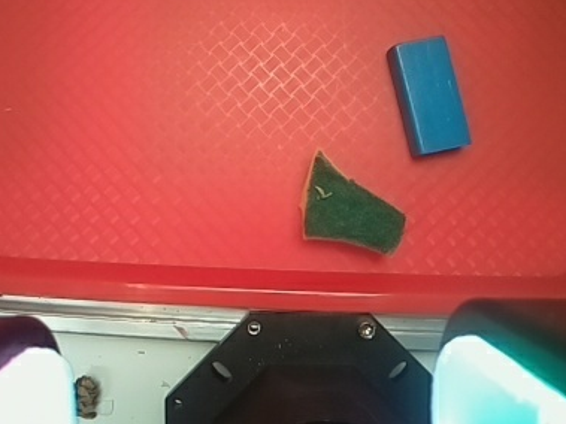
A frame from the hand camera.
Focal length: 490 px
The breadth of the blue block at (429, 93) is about 0.032 meters.
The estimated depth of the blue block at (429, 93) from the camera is 0.262 meters.
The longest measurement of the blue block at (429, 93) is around 0.063 meters.
